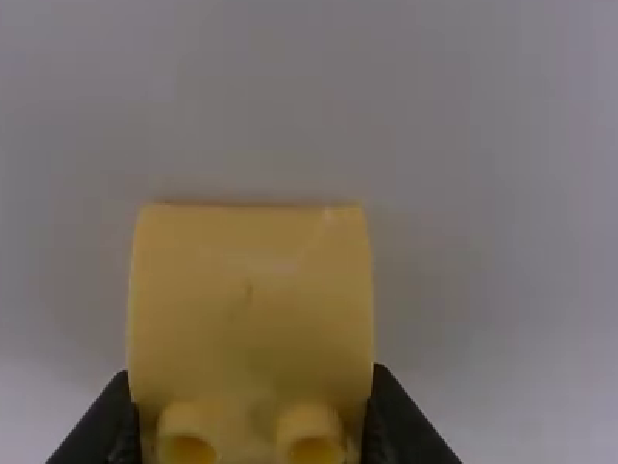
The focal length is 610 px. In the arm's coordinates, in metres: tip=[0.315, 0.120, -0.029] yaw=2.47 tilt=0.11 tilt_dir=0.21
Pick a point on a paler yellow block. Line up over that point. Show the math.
Paler yellow block: pixel (253, 305)
Spot straight below the gripper: (254, 402)
Offset right in the image: about 0.001 m
Offset up in the image: about 0.025 m
Image right, in the arm's axes = (cos(yaw), sin(yaw)) = (cos(2.47), sin(2.47)) = (-0.783, 0.622)
Image up, in the arm's axes = (-sin(yaw), cos(yaw)) = (-0.622, -0.783)
Move = offset right * image right + offset up * image up = 0.001 * (-0.783, 0.622) + 0.025 * (-0.622, -0.783) = (-0.016, -0.019) m
Target = tip + move = (0.315, 0.120) + (-0.016, -0.019) = (0.299, 0.101) m
Length of the move = sqrt((-0.016)^2 + (-0.019)^2) = 0.025 m
Lined up to begin with (within 0.02 m)? 0.025 >= 0.02, so no
